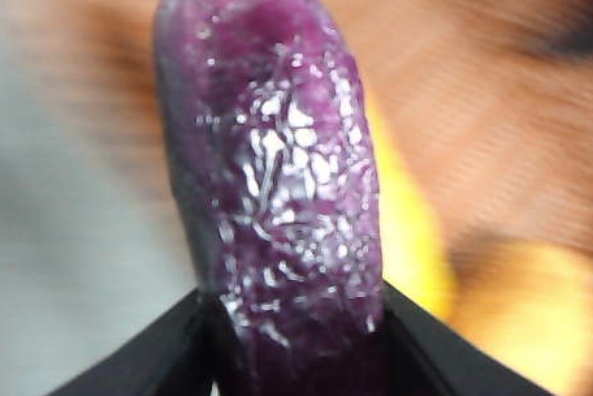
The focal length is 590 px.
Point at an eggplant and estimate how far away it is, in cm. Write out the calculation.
Pixel: (272, 192)
Edges: (189, 242), (379, 212)
Apparent size = √((379 − 189)² + (242 − 212)²) = 192 px
True size ≈ 3.8 cm
Distance from the camera = focal length × true size / apparent size = 590 × 3.8 / 192 = 11.7 cm
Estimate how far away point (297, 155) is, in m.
0.11
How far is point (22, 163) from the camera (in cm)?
37.7
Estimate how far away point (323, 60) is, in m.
0.11
